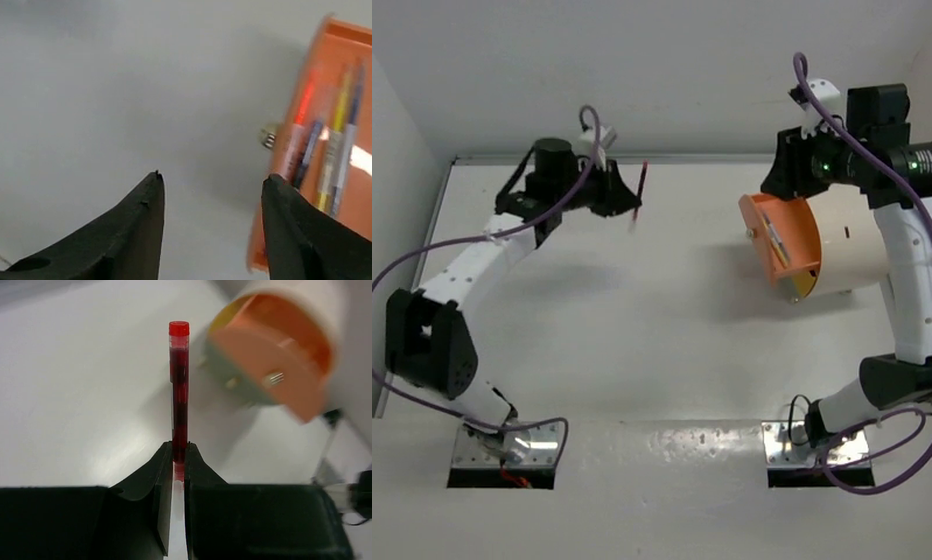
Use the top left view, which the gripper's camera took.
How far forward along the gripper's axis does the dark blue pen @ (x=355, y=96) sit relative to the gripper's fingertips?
14.6 centimetres
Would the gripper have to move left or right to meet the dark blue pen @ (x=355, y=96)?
Right
